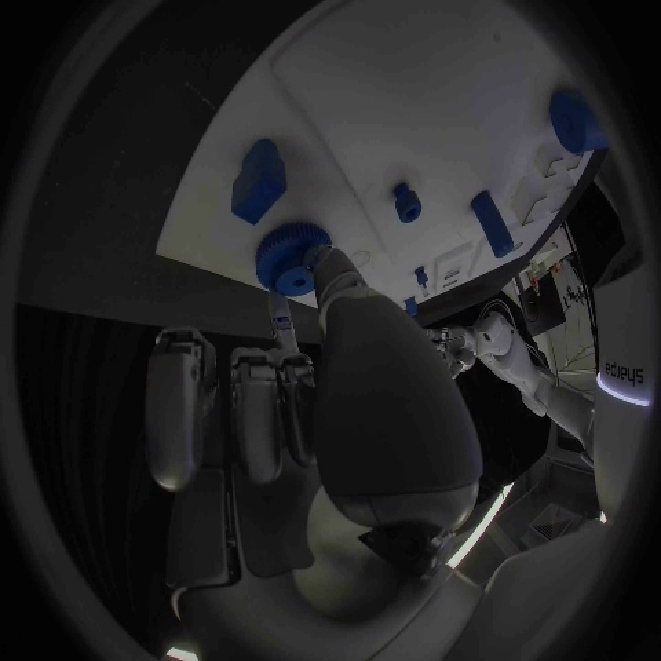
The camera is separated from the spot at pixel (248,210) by 6.4 centimeters.
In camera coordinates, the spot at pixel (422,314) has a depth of 47.5 centimeters.
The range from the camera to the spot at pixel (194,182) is 6.5 centimeters.
